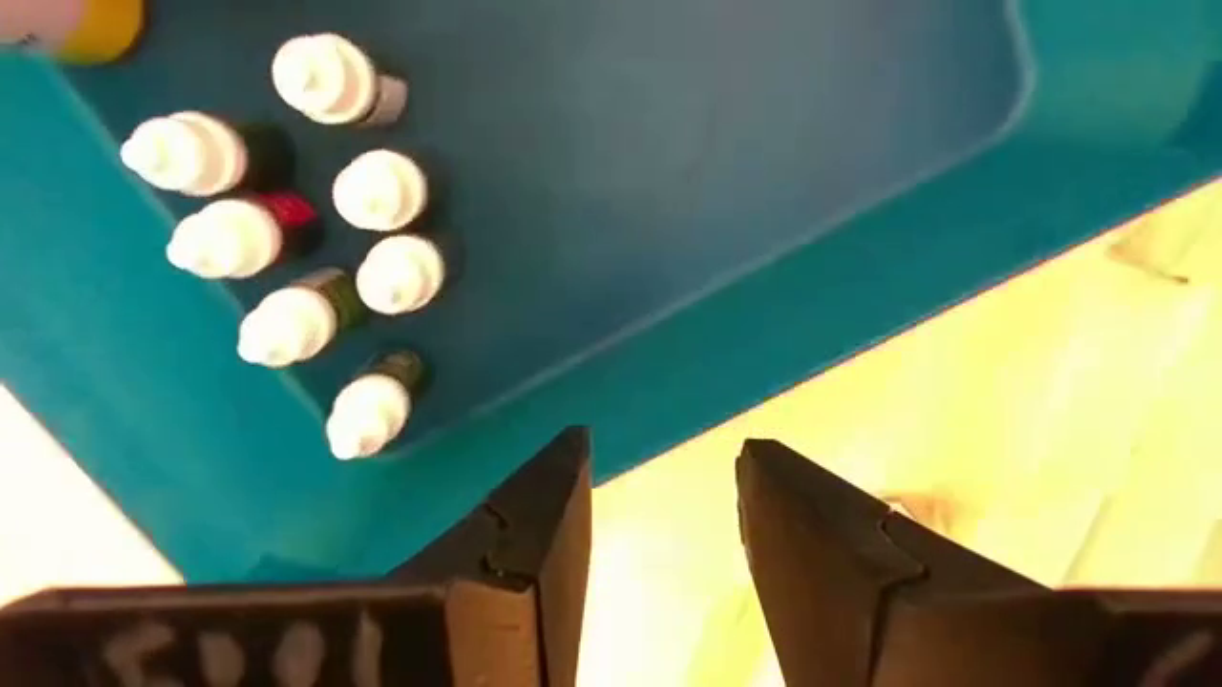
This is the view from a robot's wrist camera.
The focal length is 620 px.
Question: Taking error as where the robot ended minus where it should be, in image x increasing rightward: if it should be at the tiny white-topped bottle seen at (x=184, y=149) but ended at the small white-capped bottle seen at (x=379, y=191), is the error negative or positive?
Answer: positive

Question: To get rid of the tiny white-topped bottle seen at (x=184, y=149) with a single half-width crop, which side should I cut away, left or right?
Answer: left

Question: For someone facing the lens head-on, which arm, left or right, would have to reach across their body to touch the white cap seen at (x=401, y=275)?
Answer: left

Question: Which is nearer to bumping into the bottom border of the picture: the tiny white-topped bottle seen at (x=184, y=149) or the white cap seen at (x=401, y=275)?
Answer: the white cap

